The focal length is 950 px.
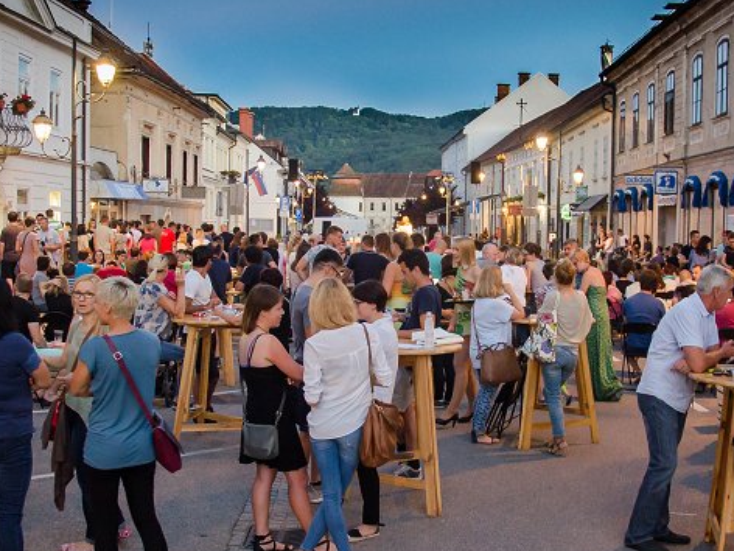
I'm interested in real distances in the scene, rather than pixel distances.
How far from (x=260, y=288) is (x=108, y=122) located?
32593 mm

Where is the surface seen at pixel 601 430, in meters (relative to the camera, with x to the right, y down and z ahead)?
(2.40, 1.58, 9.78)

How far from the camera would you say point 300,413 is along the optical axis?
583cm

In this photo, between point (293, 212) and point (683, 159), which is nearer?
point (683, 159)

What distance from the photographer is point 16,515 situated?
4.91m

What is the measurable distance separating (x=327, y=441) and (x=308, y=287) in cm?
254

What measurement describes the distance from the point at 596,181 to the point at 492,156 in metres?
34.4

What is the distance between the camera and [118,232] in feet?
83.7

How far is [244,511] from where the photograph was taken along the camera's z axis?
6.86 m

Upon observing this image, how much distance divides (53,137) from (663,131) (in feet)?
65.9

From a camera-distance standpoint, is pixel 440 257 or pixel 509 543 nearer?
pixel 509 543

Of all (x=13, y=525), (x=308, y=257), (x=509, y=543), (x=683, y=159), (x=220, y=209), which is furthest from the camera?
(x=220, y=209)

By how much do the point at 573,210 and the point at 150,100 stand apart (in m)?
21.0

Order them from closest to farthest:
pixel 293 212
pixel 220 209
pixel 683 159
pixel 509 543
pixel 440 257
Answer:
1. pixel 509 543
2. pixel 440 257
3. pixel 683 159
4. pixel 220 209
5. pixel 293 212

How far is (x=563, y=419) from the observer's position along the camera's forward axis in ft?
29.1

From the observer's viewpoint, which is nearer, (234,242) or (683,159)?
(234,242)

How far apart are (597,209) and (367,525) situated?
38.8 metres

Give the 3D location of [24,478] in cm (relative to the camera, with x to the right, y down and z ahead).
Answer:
(-178, 105, 497)

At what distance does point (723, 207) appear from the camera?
2599 centimetres

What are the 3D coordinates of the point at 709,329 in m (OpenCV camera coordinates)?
(2.13, 0.33, 5.90)

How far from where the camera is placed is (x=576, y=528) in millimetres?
6520

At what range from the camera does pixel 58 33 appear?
2785cm

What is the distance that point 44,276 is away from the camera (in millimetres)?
13553
